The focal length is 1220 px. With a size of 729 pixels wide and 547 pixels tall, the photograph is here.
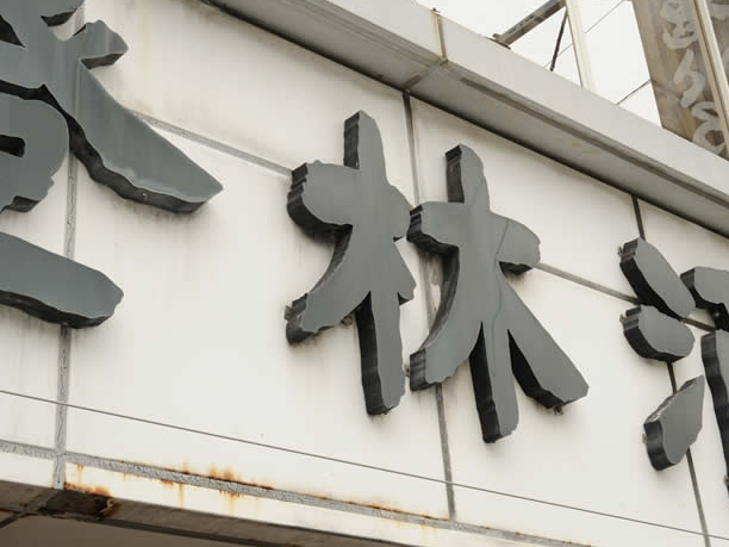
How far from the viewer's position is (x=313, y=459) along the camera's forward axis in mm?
4203

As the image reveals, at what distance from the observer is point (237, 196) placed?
441 centimetres

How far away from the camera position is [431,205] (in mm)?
4974

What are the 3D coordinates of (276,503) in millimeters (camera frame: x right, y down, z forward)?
(-283, 739, 3990)

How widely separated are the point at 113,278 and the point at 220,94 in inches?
38.1

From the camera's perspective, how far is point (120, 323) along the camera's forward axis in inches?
152

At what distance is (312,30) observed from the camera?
4929 mm

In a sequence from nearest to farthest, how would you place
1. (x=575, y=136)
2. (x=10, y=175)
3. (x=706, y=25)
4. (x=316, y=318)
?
(x=10, y=175) < (x=316, y=318) < (x=575, y=136) < (x=706, y=25)

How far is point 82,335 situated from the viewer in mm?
3745

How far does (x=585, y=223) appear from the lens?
5912mm

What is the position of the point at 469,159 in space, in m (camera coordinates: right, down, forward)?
(0.46, -0.50, 5.32)

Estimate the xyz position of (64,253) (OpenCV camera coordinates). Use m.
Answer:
(-0.94, -0.06, 3.82)

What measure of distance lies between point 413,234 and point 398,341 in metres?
0.53

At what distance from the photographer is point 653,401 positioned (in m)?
5.75

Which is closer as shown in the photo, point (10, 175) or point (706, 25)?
point (10, 175)

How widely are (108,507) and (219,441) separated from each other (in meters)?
0.46

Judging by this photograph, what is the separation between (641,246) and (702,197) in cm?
66

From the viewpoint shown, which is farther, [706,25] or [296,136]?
[706,25]

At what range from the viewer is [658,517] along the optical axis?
17.7 ft

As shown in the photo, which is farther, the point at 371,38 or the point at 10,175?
the point at 371,38

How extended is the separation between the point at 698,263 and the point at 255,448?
3.30m

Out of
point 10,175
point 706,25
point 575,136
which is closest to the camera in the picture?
point 10,175

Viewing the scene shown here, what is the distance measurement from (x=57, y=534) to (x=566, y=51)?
391 cm
